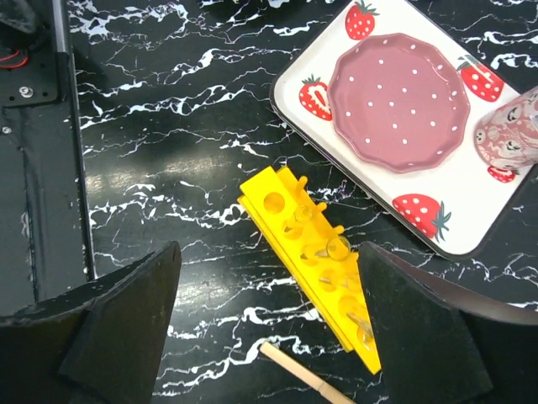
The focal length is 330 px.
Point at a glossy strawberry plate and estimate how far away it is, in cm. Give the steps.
Location: (395, 101)
Edges: (350, 48), (445, 157)
Size in pixels = sqrt((445 - 350)^2 + (157 - 48)^2) = 145 px
Actual size: about 19.2 cm
Depth = focal length * actual size / size in pixels = 330 * 19.2 / 145 = 43.7 cm
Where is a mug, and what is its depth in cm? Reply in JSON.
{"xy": [513, 135], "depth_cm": 39.3}
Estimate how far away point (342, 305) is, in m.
0.328
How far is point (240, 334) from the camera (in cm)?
40.2
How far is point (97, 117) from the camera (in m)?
0.427
